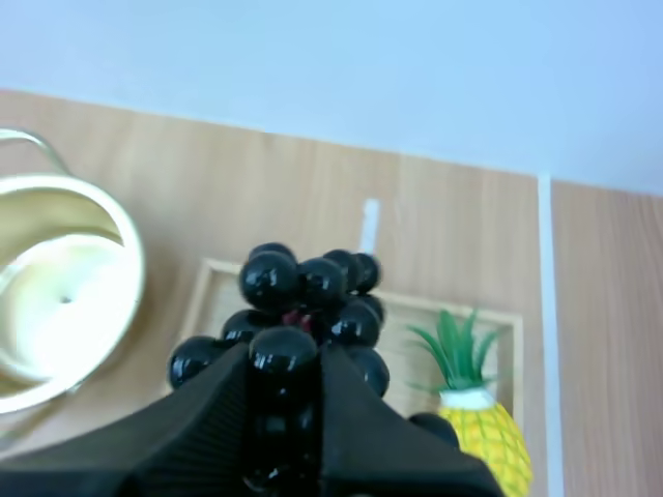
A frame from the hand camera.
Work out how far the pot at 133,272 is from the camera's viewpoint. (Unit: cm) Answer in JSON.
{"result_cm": 26.6}
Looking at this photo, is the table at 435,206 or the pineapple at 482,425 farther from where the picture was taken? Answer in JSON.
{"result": "table"}
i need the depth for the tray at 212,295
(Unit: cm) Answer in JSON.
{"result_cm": 33.0}
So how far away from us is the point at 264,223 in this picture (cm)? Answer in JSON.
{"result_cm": 36.5}
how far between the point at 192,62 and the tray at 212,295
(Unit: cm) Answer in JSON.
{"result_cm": 19.3}
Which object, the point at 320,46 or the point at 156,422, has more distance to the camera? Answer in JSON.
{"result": "point at 320,46"}
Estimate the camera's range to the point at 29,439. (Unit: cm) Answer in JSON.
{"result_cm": 29.3}
